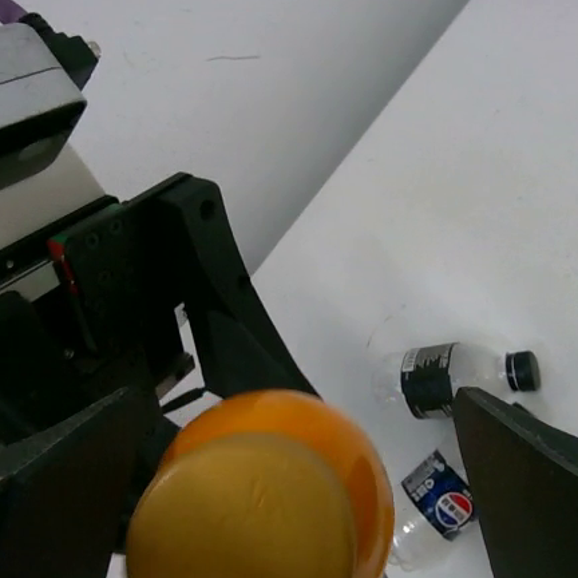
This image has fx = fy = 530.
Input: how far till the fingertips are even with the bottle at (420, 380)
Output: roughly 16.6 cm
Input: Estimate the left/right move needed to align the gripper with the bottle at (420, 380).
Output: 9.9 cm to the right
